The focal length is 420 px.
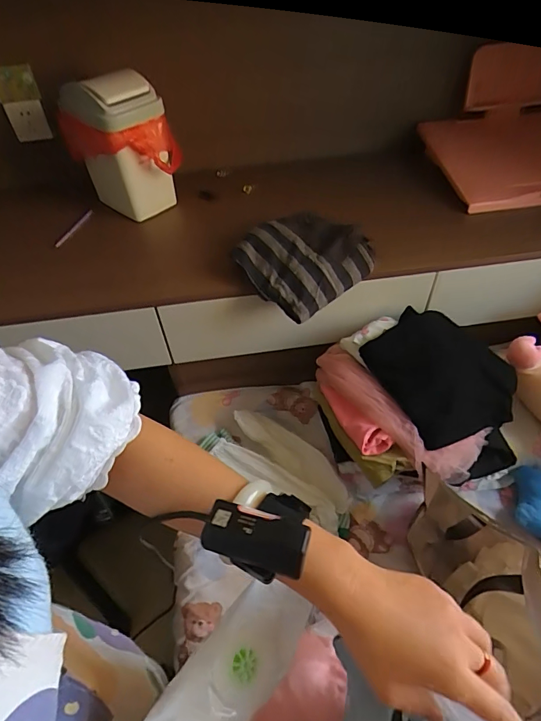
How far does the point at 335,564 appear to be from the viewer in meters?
0.30

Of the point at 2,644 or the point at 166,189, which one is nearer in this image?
the point at 2,644

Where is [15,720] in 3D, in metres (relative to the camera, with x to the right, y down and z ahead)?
(-0.129, 0.183, 0.208)

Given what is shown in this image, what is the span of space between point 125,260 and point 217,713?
3.081 feet

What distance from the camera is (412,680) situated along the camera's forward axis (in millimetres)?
273

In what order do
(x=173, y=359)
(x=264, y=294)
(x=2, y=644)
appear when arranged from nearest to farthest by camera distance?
(x=2, y=644), (x=264, y=294), (x=173, y=359)

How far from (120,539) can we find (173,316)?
25.82 inches

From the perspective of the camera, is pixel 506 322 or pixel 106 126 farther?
pixel 506 322

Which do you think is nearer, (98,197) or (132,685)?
(132,685)

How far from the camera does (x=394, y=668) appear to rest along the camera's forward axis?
0.28 m

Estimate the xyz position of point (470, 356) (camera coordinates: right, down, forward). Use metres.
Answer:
(0.369, -0.008, 0.773)

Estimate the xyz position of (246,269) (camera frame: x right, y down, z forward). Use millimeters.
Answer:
(-47, -177, 815)

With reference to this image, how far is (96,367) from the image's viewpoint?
30.5 centimetres

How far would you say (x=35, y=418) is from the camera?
0.835 feet

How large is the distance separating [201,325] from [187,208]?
0.33 m

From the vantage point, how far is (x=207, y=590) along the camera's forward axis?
30.41 inches

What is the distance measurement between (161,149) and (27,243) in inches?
18.36

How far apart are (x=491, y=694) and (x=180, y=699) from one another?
0.23m

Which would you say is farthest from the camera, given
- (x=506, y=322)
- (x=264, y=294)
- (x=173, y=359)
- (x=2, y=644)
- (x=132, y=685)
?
(x=506, y=322)

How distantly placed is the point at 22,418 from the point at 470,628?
342 millimetres

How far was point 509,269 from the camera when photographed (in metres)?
0.92

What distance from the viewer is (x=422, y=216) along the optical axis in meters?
1.13

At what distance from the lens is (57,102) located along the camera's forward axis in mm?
873
